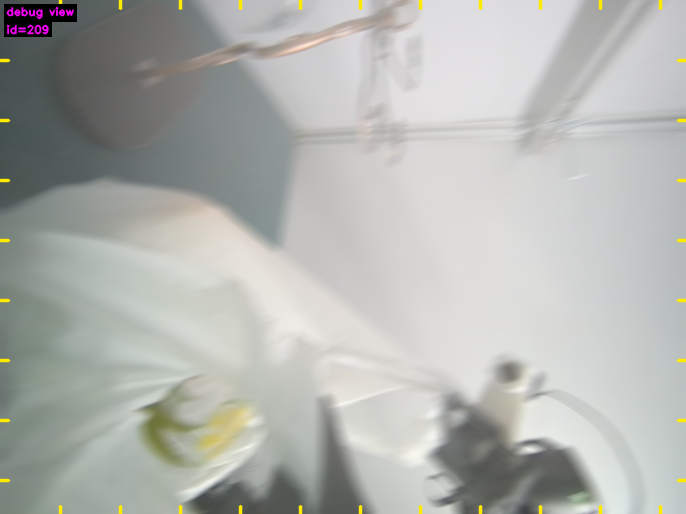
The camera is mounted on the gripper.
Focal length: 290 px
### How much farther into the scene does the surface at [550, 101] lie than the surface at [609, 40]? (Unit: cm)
Around 16.1 centimetres

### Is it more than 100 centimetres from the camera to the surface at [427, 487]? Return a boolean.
False

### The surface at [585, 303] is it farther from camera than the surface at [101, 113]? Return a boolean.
True

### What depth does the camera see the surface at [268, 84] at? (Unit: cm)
Around 60.8 centimetres

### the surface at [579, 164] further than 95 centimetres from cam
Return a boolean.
False

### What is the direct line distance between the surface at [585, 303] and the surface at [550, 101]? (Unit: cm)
Around 37.1 centimetres

